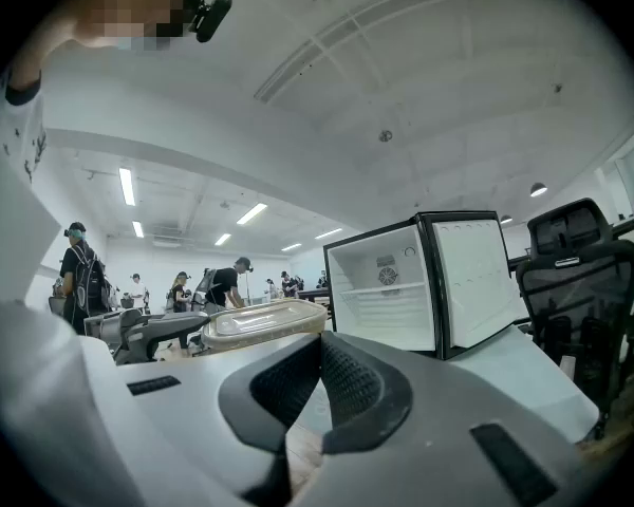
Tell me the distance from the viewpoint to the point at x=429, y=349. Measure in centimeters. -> 38.7 cm
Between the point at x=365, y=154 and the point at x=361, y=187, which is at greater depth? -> the point at x=361, y=187
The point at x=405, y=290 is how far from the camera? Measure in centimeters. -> 63.7 cm
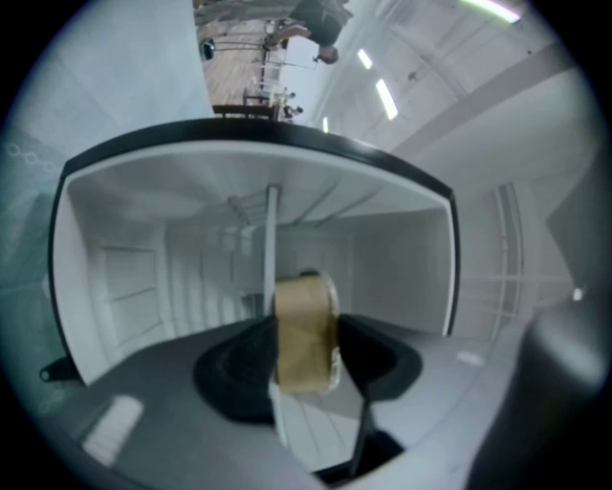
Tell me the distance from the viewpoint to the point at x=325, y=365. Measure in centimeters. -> 9.1 cm
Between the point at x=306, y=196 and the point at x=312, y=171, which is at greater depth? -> the point at x=306, y=196
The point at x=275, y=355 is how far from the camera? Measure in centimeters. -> 8.4 cm
